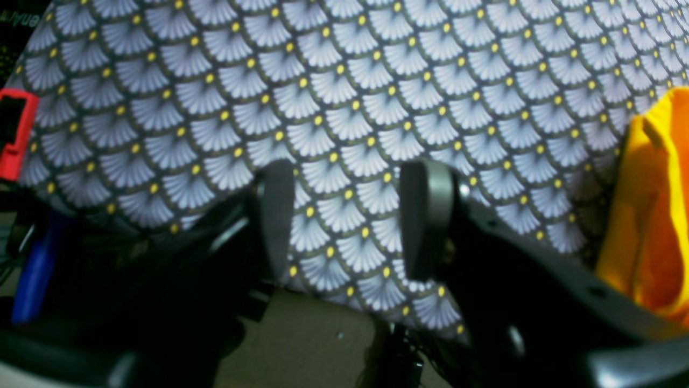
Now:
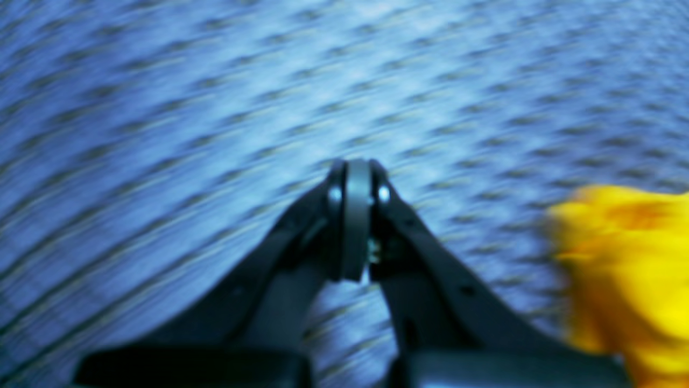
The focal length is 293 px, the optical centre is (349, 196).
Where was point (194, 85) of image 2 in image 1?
out of view
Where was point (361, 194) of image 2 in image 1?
moved
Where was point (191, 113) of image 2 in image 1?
out of view
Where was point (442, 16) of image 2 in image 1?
out of view
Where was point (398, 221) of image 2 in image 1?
on the gripper
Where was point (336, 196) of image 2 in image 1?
moved
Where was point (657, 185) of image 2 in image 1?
out of view
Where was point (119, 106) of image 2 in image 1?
out of view
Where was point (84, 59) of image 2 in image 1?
out of view
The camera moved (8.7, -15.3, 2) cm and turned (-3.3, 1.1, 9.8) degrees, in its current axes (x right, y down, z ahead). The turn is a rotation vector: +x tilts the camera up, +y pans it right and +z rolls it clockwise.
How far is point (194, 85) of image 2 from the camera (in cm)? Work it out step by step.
In image 1: out of view, so can't triangulate
Estimated depth ≈ 18.3 cm
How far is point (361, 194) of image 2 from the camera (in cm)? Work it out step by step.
In image 1: it moved, so can't triangulate
Estimated depth ≈ 9.7 cm
